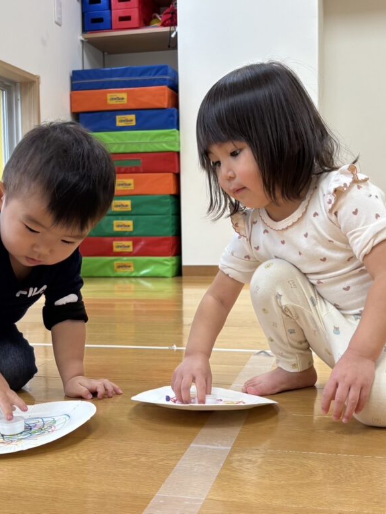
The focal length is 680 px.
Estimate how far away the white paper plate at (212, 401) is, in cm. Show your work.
Endpoints: (131, 398), (275, 401)
Physical size ≈ 20.1 cm
Apparent size = √((275 - 131)² + (401 - 398)²) = 144 px
Distance = focal length × physical size / apparent size = 680 × 20.1 / 144 = 94.9 cm
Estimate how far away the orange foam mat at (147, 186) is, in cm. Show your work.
Endpoints: (115, 185), (179, 183)
Physical size ≈ 32.2 cm
Apparent size = √((179 - 115)² + (185 - 183)²) = 64 px
Distance = focal length × physical size / apparent size = 680 × 32.2 / 64 = 342.1 cm
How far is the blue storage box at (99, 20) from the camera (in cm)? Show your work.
Endpoints: (82, 21), (111, 21)
Physical size ≈ 15.6 cm
Apparent size = 111 - 82 = 29 px
Distance = focal length × physical size / apparent size = 680 × 15.6 / 29 = 365.8 cm
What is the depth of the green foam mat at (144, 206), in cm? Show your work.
Endpoints: (112, 205), (180, 205)
Physical size ≈ 34.2 cm
Apparent size = 180 - 112 = 68 px
Distance = focal length × physical size / apparent size = 680 × 34.2 / 68 = 342.0 cm
